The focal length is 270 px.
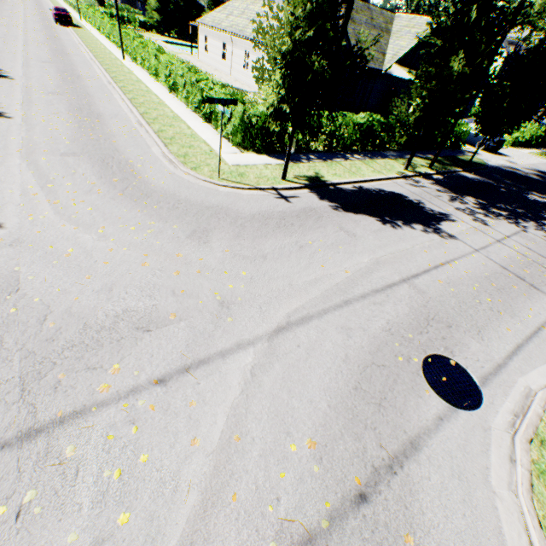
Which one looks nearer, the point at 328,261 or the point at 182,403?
the point at 182,403

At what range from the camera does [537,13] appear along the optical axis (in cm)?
2370

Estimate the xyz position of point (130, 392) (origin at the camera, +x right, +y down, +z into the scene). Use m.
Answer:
(-2.11, 1.77, 4.06)

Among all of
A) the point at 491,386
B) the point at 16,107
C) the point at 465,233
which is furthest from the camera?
the point at 16,107

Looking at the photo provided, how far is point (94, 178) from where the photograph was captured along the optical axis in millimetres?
8367

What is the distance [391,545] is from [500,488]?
2.03m

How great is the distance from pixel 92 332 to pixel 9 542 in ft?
8.47

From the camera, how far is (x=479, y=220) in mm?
11586

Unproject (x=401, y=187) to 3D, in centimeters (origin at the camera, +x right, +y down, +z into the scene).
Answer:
(608, -406, 1293)

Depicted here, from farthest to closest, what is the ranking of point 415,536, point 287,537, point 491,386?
1. point 491,386
2. point 415,536
3. point 287,537

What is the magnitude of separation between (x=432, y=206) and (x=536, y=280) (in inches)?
184

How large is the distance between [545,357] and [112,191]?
38.9 ft

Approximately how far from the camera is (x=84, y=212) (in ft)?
23.1

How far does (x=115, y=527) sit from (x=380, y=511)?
3.18 metres

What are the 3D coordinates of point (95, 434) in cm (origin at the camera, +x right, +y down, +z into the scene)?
(-234, 213, 360)

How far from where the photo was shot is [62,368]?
13.6 ft

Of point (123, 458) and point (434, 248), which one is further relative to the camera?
point (434, 248)

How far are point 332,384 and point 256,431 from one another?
153 centimetres

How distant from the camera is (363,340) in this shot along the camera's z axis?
558 cm

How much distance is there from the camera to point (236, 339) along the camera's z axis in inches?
199

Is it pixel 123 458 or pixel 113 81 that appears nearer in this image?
pixel 123 458

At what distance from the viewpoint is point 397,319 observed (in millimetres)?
6242

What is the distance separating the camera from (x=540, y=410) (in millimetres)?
5016
